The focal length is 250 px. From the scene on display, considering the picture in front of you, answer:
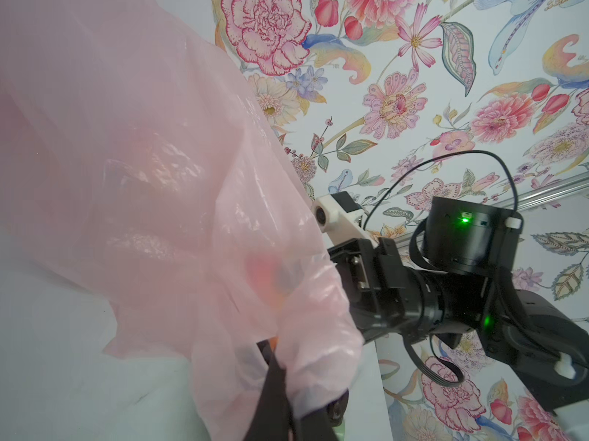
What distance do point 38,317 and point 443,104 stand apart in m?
0.701

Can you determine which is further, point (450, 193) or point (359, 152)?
point (450, 193)

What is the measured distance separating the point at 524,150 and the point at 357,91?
475 millimetres

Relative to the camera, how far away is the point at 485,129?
591 mm

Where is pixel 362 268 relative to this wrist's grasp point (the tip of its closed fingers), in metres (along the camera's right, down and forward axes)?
(0.057, -0.013, 0.107)

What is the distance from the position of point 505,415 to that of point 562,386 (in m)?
0.591

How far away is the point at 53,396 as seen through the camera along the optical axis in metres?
0.180

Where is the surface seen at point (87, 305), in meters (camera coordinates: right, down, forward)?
(-0.179, 0.069, 0.212)

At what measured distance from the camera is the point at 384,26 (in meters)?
0.426

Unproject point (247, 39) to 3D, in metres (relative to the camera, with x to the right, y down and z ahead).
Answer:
(-0.082, -0.298, 0.427)

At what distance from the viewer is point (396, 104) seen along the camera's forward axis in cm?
54.0

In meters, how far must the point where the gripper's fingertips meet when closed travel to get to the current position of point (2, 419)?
0.209

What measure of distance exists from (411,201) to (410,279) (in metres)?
0.626

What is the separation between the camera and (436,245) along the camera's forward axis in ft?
0.794

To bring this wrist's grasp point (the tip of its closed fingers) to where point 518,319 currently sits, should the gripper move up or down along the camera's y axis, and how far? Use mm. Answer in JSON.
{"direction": "down", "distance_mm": 27}

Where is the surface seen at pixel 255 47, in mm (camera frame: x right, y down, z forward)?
(-71, -291, 439)

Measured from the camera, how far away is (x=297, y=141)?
1.961ft

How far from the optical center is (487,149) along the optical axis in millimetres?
633

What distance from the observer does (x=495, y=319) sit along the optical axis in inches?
8.55

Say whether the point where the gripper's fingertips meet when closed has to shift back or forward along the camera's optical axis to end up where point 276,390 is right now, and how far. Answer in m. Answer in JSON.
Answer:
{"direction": "back", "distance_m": 0.019}

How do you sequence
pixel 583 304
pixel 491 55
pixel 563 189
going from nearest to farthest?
pixel 491 55 < pixel 583 304 < pixel 563 189

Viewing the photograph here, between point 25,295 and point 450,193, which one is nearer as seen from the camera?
point 25,295

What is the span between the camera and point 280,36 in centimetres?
42.9

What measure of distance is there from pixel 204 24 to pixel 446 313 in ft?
1.682

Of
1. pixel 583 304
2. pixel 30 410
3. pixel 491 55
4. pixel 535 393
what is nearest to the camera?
pixel 30 410

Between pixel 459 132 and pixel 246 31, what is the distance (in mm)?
523
